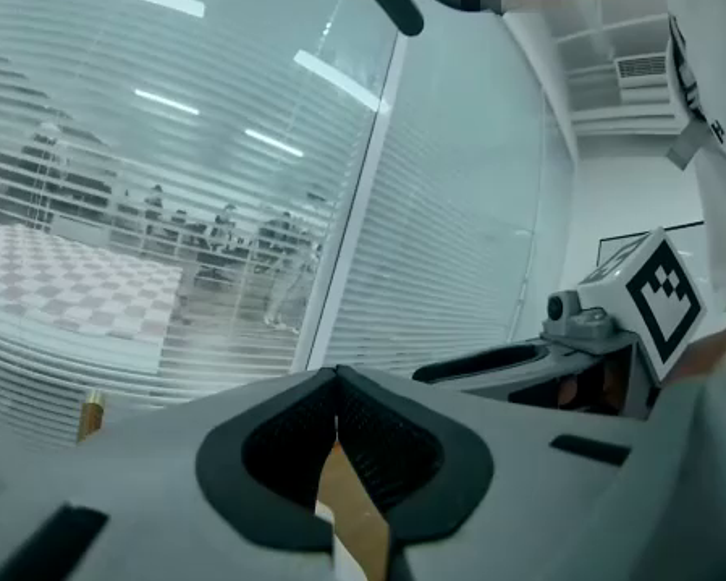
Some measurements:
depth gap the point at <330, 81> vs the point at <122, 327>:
3 inches
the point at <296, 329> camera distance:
19 inches
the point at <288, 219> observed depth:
16 inches
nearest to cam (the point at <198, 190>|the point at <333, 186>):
the point at <198, 190>
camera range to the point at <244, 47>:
10 inches
